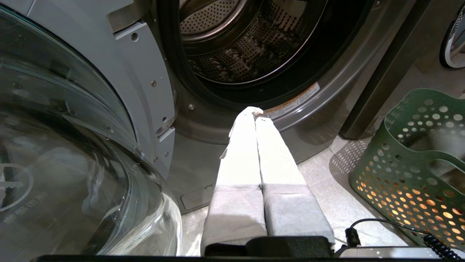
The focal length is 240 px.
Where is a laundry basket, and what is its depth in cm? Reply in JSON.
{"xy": [407, 177], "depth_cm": 60.9}
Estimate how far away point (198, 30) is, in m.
0.884
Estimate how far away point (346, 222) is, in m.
0.767
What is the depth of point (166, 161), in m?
0.393
